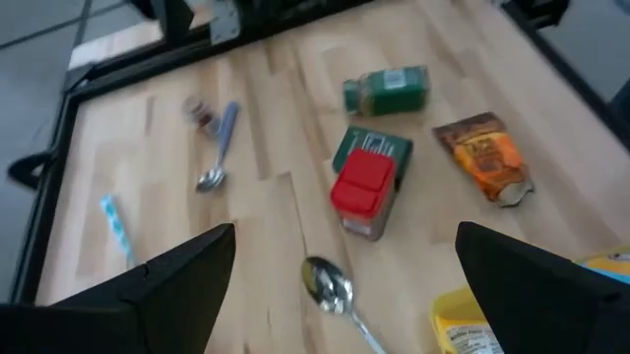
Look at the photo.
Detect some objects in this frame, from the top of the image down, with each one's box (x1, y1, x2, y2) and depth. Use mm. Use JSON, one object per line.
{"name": "green spice jar", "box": [344, 66, 430, 116], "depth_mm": 388}
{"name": "small glass bottle", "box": [182, 96, 220, 138], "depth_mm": 436}
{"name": "metal spoon", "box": [196, 101, 239, 193], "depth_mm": 427}
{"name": "orange snack bag", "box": [433, 112, 534, 206], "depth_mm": 366}
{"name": "dark green box", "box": [333, 126, 413, 191], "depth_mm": 366}
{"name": "red spice container", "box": [331, 148, 396, 241], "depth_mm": 291}
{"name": "blue striped straw", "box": [100, 195, 136, 266], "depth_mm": 444}
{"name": "metal spoon", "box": [301, 257, 386, 354], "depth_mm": 321}
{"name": "yellow container", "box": [429, 287, 486, 354], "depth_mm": 263}

